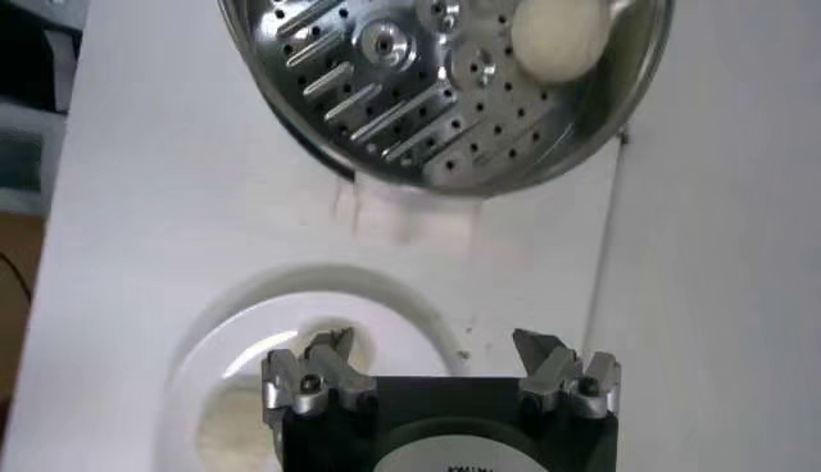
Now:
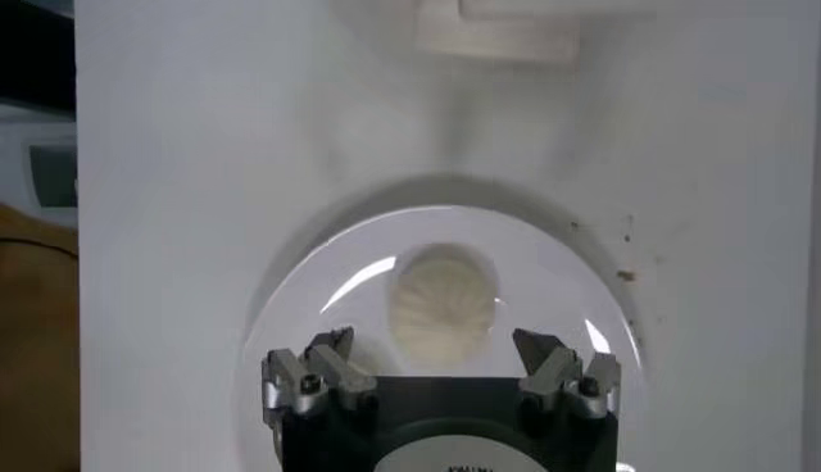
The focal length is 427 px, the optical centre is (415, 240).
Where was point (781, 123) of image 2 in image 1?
[578, 266]
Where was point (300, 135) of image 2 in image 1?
[243, 218]
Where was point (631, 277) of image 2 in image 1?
[467, 356]
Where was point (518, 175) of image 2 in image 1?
[401, 274]
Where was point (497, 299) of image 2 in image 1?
[370, 361]
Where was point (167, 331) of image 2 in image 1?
[103, 356]
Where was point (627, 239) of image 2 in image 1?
[469, 330]
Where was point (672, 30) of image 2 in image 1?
[520, 191]
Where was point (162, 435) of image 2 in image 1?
[81, 440]
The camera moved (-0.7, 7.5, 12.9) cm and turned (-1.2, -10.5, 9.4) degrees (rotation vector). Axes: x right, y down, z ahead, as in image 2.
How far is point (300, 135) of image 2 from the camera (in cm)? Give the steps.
In image 1: (243, 218)
Lens distortion: small
Without the rotation = (243, 218) rotated by (1.2, 10.5, -9.4) degrees = (326, 231)
Shift in y = 231 - 135 = 96 px
Pixels from centre = 231 - 240 = -9 px
Depth = (focal length * move down - pixels from centre * move ahead) / shift = (427 * 7.5 - (-9) * 12.9) / 96 = (3202.5 - (-116.1)) / 96 = 3318.6 / 96 = 34.6 cm
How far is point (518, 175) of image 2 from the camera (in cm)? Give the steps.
In image 1: (401, 274)
Lens distortion: small
Without the rotation = (401, 274) rotated by (1.2, 10.5, -9.4) degrees = (484, 261)
Shift in y = 261 - 175 = 86 px
Pixels from centre = 261 - 240 = 21 px
Depth = (focal length * move down - pixels from centre * move ahead) / shift = (427 * 7.5 - 21 * 12.9) / 86 = (3202.5 - 270.9) / 86 = 2931.6 / 86 = 34.1 cm
